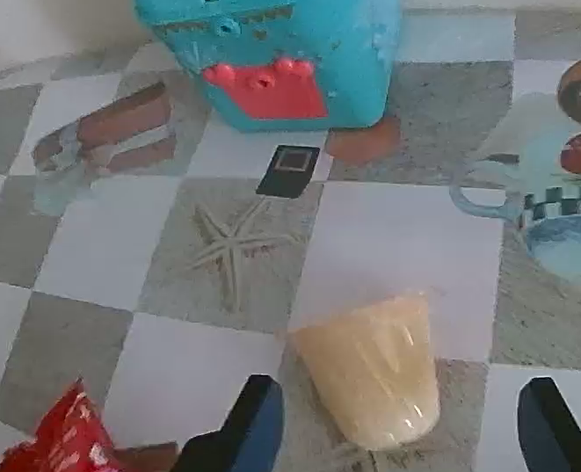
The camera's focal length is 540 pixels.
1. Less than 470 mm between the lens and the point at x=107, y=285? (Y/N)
Y
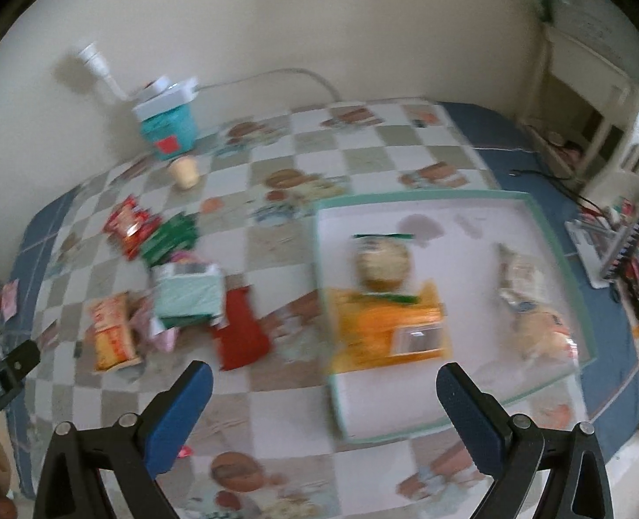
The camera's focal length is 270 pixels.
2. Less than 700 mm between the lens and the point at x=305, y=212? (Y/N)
Y
